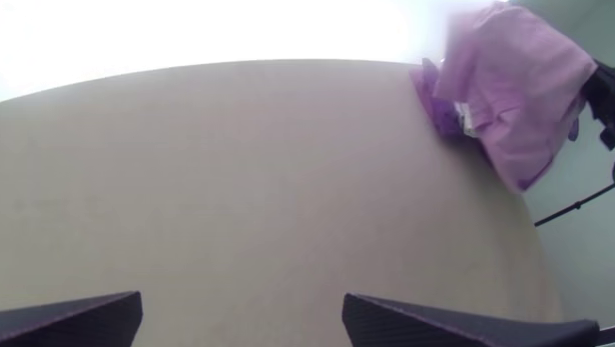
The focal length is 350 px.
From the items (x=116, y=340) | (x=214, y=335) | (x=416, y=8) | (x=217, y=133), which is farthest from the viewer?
(x=416, y=8)

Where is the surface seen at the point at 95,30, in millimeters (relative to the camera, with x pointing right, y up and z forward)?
(-301, 227, 412)

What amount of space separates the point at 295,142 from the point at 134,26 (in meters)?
0.310

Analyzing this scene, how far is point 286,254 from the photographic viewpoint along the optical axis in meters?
0.353

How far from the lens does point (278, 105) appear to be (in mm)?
453

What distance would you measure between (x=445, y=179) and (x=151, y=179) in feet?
1.555

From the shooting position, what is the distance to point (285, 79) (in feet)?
1.592

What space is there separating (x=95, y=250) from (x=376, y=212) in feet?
1.109

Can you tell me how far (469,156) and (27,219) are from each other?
0.737 meters

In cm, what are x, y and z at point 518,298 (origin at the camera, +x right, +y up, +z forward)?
(43.3, -22.4, 56.0)

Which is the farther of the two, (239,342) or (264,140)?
(264,140)

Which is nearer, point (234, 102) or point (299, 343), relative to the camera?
point (299, 343)

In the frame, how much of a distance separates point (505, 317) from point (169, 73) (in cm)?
66.4

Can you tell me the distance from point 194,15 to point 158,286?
42.3 centimetres

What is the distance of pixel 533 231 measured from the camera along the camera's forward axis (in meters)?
0.709

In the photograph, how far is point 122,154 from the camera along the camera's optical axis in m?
0.316

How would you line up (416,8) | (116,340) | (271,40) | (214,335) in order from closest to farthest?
(116,340) → (214,335) → (271,40) → (416,8)

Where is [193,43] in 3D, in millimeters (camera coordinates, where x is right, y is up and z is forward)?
(-183, 225, 533)

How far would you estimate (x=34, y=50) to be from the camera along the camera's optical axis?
368 mm

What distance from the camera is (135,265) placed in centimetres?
27.4

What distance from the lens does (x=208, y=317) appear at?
28.5cm

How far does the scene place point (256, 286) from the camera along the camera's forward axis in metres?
0.322

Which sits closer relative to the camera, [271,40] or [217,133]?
[217,133]
